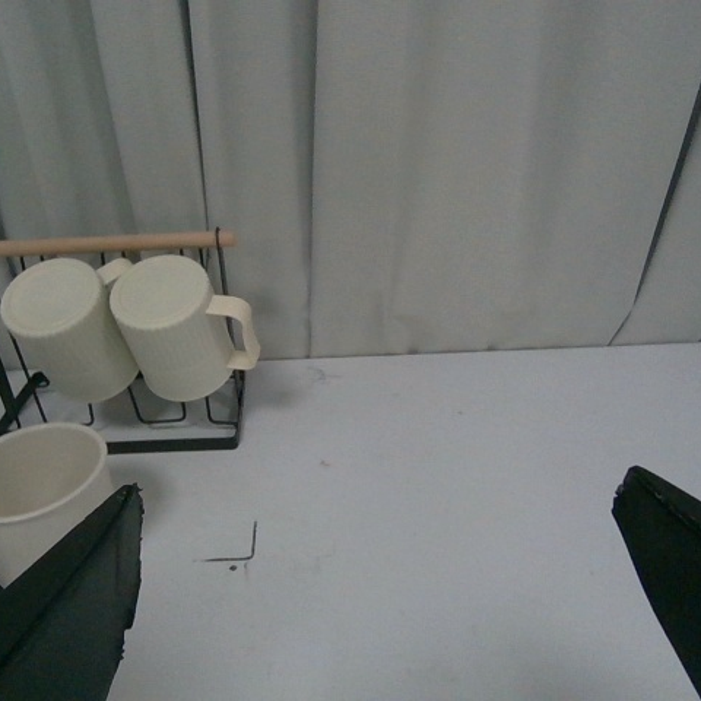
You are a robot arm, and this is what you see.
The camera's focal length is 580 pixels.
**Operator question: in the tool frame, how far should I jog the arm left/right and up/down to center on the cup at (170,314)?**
left: 10.9 cm, down: 11.4 cm

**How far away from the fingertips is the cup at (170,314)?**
34.2 cm

